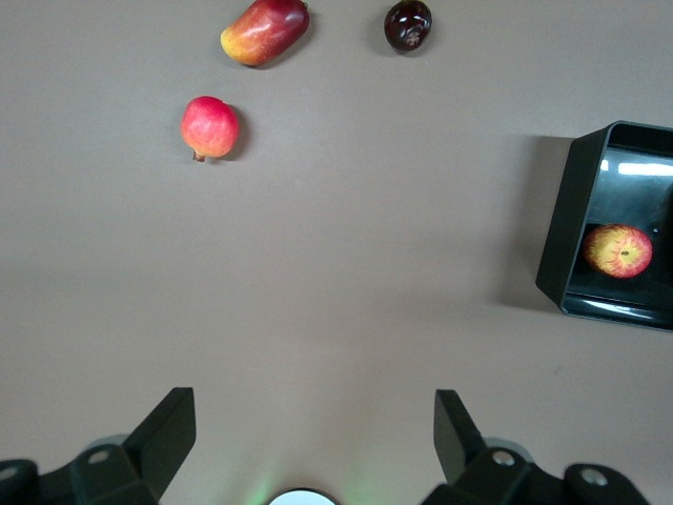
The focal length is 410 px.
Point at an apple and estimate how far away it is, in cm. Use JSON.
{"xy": [619, 251], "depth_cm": 53.2}
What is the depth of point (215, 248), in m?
0.635
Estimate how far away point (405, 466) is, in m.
0.689
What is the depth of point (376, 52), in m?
0.565
